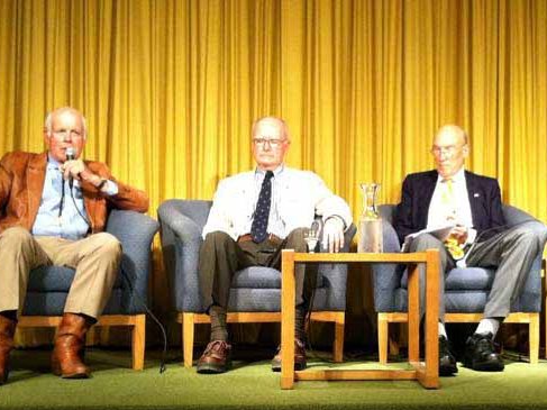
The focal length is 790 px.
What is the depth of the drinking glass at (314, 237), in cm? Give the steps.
Edges: (316, 217), (311, 252)
Actual span ≈ 13.0 cm
Span in pixels = √((316 - 311)² + (252 - 217)²) = 35 px
Depth = focal length · actual span / span in pixels = 790 · 13.0 / 35 = 293.4 cm
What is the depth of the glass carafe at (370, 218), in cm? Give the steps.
Edges: (370, 182), (370, 253)
Actual span ≈ 25.4 cm
Span in pixels = 253 - 182 = 71 px
Depth = focal length · actual span / span in pixels = 790 · 25.4 / 71 = 282.6 cm
